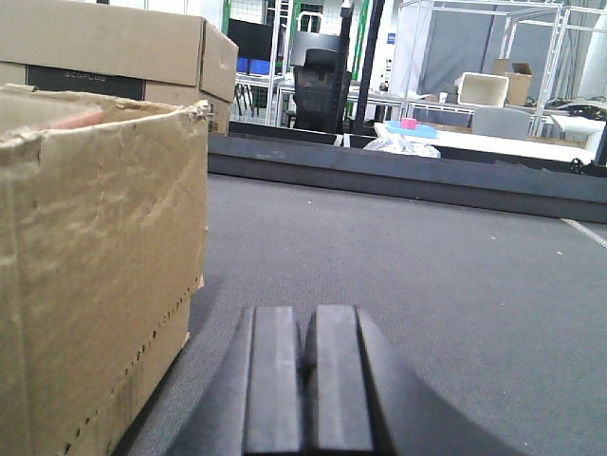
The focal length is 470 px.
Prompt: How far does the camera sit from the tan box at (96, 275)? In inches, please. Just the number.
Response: 8.2

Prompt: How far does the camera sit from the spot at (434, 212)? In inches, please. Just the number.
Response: 34.4

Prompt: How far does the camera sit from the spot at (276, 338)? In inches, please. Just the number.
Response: 3.7

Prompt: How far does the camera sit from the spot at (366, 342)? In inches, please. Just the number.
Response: 3.7

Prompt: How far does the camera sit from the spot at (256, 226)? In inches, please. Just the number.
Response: 27.6

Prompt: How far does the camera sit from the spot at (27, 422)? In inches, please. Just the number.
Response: 6.7

